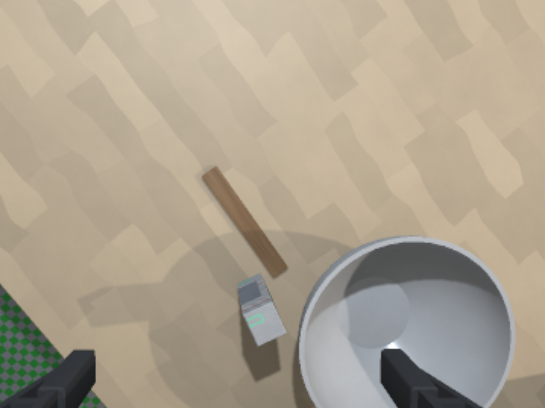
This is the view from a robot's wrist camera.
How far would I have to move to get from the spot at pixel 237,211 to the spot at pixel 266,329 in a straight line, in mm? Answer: 103 millimeters.
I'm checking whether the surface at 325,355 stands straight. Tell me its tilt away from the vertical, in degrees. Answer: 43°.
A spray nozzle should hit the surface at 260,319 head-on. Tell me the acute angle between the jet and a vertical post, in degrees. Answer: 1°.
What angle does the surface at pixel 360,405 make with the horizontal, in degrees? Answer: 59°.
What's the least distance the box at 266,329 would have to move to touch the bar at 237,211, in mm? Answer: 7 millimeters.
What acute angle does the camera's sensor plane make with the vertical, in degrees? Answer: 80°.
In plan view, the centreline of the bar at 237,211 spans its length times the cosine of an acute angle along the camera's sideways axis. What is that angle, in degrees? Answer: 55°.
